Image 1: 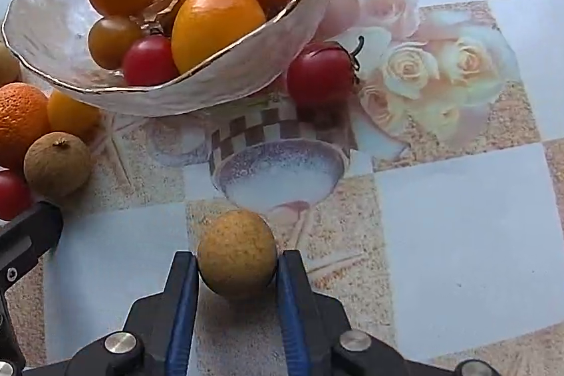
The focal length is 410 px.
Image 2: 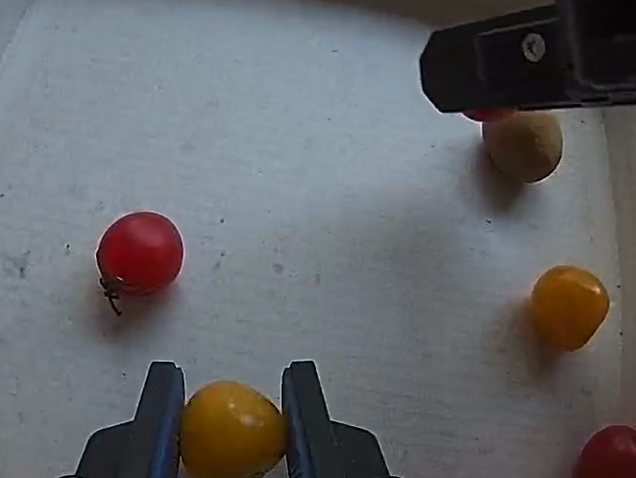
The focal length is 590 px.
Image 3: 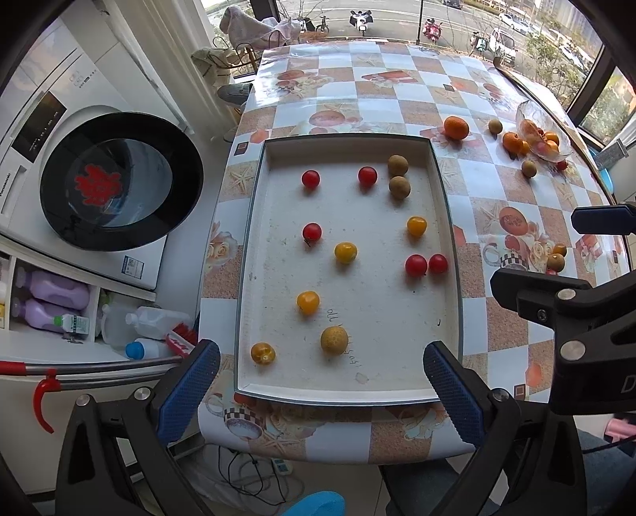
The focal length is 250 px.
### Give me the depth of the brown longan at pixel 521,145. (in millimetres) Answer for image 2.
148 mm

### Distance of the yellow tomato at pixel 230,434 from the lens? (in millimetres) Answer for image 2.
105 mm

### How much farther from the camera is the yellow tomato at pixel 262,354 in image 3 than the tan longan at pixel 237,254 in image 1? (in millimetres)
108 mm

